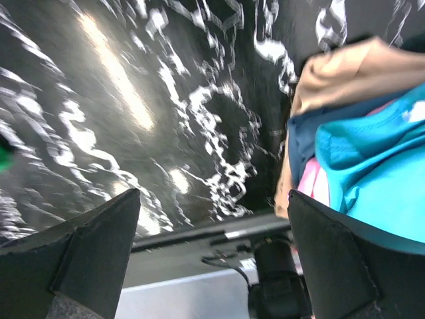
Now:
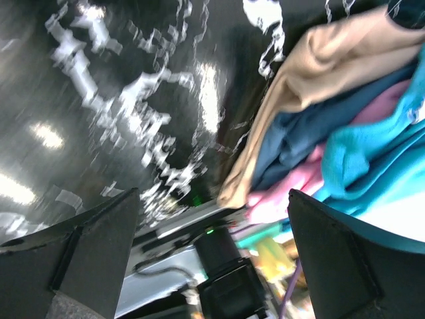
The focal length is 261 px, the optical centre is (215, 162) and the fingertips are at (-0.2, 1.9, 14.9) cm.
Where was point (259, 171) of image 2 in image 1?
[294, 173]
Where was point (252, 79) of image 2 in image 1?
[276, 95]
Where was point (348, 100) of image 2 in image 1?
[348, 108]
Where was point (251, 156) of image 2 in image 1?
[286, 158]
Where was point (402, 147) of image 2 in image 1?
[398, 143]
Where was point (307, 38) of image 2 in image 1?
[308, 64]
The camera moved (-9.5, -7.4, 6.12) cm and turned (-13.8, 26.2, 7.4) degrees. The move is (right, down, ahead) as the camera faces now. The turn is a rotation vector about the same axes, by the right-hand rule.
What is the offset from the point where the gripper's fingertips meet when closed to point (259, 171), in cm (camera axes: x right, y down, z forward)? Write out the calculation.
Same point in image 1: (294, 173)
Lens distortion: small
Corrected for the turn = (294, 173) rotated by (13.8, -26.2, -7.4) degrees = (169, 107)
Parallax in x = 169 − 259 = -90 px
Pixels from centre = 169 − 215 = -46 px
Depth = (focal length × move right − pixels from centre × move ahead) / parallax = (261 × (-9.5) − (-46) × 6.12) / (-90) = (-2479.5 − (-281.52)) / (-90) = -2197.98 / (-90) = 24.4 cm
Right of the camera = (x − centre x) × depth / focal length = (259 − 215) × 24.4 / 261 = 4.1 cm
Down from the camera = (y − centre y) × depth / focal length = (171 − 162) × 24.4 / 261 = 0.8 cm
From the fingertips = (right, down, depth) − fingertips = (4.1, 0.8, 24.4) − (-0.2, 1.9, 14.9) = (4.3, -1.1, 9.5) cm
Between the fingers? no
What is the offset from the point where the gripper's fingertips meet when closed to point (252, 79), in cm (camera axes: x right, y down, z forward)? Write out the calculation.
Same point in image 1: (276, 95)
Lens distortion: small
Corrected for the turn = (276, 95) rotated by (13.8, -26.2, -7.4) degrees = (139, 20)
Parallax in x = 139 − 252 = -113 px
Pixels from centre = 139 − 215 = -76 px
Depth = (focal length × move right − pixels from centre × move ahead) / parallax = (261 × (-9.5) − (-76) × 6.12) / (-113) = (-2479.5 − (-465.12)) / (-113) = -2014.38 / (-113) = 17.8 cm
Right of the camera = (x − centre x) × depth / focal length = (252 − 215) × 17.8 / 261 = 2.5 cm
Down from the camera = (y − centre y) × depth / focal length = (79 − 162) × 17.8 / 261 = -5.7 cm
From the fingertips = (right, down, depth) − fingertips = (2.5, -5.7, 17.8) − (-0.2, 1.9, 14.9) = (2.7, -7.6, 2.9) cm
Between the fingers? no
